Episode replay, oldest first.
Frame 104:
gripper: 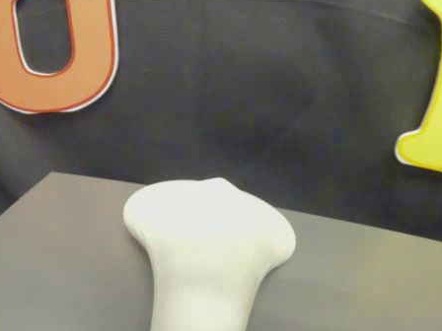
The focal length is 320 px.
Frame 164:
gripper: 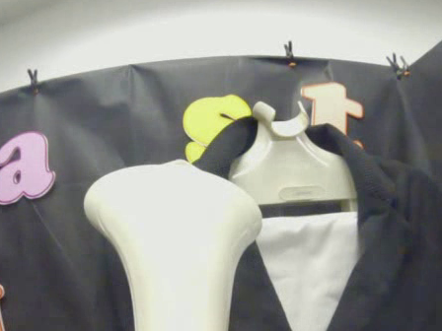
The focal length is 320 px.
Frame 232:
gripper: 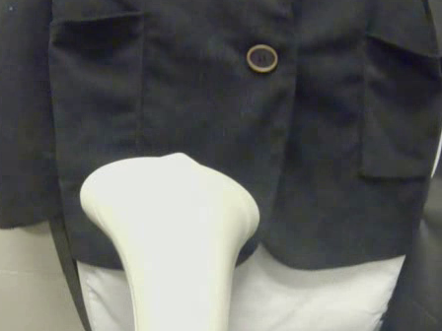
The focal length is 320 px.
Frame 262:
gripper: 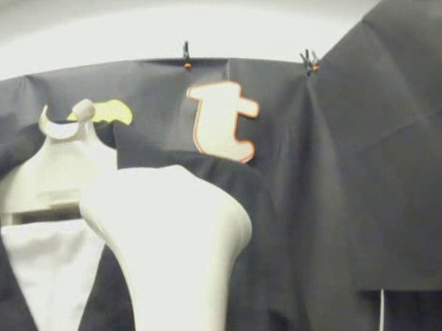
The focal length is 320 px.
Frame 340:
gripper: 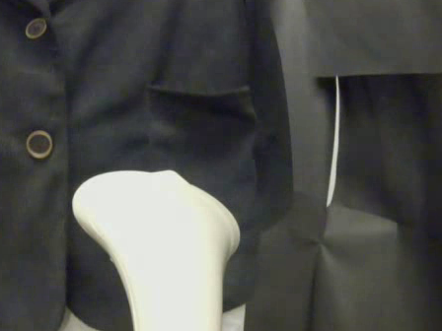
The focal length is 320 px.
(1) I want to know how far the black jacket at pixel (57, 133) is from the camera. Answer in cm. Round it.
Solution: 25 centimetres
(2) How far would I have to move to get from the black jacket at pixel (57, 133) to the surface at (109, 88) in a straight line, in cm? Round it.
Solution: 6 centimetres
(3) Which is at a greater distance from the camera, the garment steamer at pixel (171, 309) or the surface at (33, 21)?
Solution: the surface at (33, 21)
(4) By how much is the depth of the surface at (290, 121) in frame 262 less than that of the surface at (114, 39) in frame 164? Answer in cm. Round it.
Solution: 17 centimetres
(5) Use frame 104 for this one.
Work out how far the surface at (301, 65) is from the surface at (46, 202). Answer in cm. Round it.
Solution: 33 centimetres
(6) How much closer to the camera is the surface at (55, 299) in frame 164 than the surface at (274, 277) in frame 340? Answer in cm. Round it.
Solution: 23 centimetres
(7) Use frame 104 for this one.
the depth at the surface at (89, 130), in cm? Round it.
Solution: 44 centimetres
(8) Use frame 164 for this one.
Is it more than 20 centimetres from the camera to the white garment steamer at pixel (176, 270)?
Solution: no
